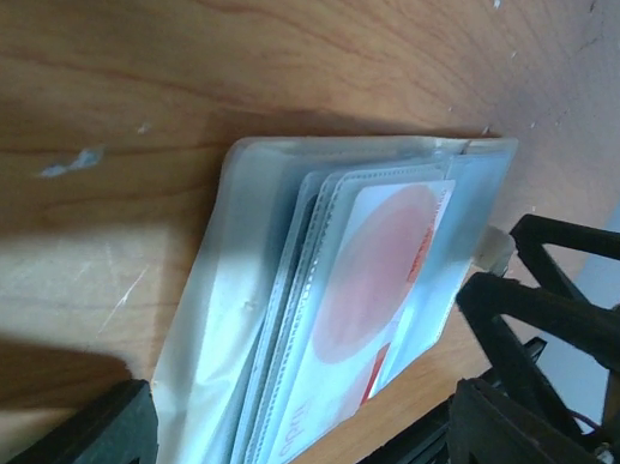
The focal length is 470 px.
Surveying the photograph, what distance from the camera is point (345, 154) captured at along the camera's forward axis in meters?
0.107

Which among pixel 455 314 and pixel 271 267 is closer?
pixel 271 267

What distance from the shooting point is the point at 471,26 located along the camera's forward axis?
5.40 inches

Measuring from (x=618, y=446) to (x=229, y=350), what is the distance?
0.122m

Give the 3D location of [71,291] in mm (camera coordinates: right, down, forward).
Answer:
(-38, 10, 73)

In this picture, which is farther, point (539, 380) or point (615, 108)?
point (615, 108)

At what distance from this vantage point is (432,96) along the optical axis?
13.7 centimetres

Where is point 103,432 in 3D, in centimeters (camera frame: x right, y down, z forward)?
(-3.4, 3.3, 7.4)

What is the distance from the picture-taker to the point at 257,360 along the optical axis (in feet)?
0.354

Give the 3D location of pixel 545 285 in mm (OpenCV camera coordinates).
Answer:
(112, 26, 227)

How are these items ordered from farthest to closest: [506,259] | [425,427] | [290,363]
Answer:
1. [425,427]
2. [506,259]
3. [290,363]

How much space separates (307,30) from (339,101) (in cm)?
2.0

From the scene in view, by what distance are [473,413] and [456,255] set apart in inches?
4.32

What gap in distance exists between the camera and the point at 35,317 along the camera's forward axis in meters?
0.070

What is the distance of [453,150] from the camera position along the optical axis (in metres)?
0.155

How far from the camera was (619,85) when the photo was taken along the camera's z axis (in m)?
0.329

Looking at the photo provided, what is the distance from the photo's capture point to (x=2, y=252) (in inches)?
2.47

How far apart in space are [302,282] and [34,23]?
67 mm

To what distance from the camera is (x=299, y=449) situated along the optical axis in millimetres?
143

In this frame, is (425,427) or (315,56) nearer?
(315,56)

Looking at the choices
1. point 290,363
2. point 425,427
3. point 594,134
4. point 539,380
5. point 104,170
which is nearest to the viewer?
point 104,170

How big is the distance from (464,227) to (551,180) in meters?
0.148
